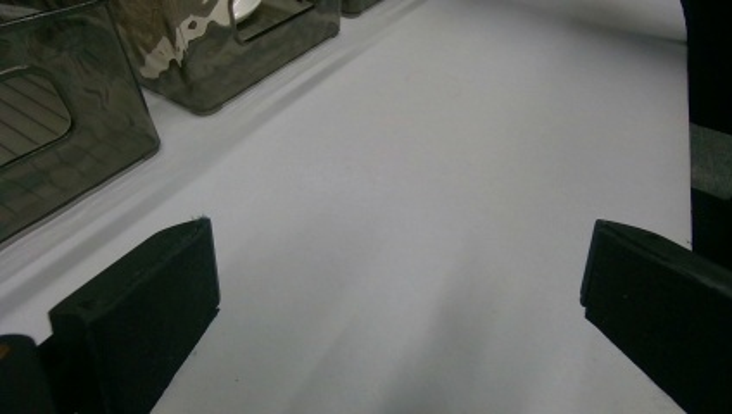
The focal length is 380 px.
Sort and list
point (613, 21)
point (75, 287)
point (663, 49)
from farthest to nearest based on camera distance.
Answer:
1. point (613, 21)
2. point (663, 49)
3. point (75, 287)

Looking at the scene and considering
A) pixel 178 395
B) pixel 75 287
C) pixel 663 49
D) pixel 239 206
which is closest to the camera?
pixel 178 395

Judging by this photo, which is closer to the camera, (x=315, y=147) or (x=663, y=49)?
(x=315, y=147)

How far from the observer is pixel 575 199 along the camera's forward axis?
0.204 m

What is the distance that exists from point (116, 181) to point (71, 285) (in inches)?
2.29

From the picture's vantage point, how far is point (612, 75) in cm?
30.1

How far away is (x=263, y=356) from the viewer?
0.137m

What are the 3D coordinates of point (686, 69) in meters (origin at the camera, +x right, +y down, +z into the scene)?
(0.272, -0.117, 0.316)

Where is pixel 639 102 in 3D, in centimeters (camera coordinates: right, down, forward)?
(20.3, -7.8, 27.6)

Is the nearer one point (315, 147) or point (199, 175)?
point (199, 175)

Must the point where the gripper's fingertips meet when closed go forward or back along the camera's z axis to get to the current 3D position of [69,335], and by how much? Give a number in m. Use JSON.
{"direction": "back", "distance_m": 0.061}

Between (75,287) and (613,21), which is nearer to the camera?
(75,287)

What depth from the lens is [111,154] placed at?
179 mm

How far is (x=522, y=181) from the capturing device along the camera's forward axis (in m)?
0.210

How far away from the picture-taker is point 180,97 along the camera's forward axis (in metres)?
0.220

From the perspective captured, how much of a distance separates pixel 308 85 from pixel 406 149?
8.8cm

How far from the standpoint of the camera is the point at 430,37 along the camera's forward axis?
1.050 feet

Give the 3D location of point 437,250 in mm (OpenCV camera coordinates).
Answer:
(33, 20, 174)

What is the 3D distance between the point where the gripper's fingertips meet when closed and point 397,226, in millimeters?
69

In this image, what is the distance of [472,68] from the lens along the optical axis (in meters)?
0.291

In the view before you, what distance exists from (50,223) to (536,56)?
0.347 m

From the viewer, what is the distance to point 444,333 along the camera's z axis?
0.148 m

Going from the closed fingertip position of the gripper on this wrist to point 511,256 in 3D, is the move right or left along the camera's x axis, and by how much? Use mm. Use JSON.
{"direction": "right", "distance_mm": 59}

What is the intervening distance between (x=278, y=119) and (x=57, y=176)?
0.369 ft

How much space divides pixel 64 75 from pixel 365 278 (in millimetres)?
146

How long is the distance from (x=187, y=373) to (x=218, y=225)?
0.067 metres

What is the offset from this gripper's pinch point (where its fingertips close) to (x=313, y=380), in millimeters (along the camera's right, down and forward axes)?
(-28, 54, 19)
